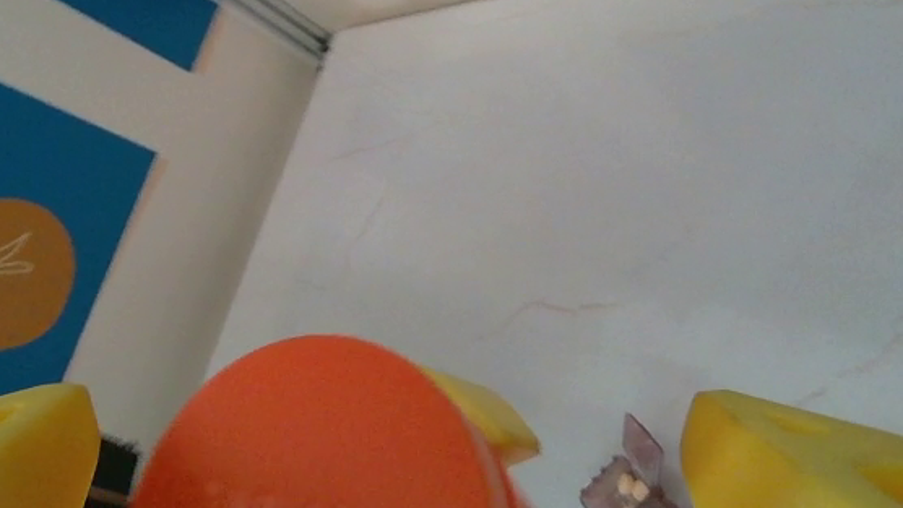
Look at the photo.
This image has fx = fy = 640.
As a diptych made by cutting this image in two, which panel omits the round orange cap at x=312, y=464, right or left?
right
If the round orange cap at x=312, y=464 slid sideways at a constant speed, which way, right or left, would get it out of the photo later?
right
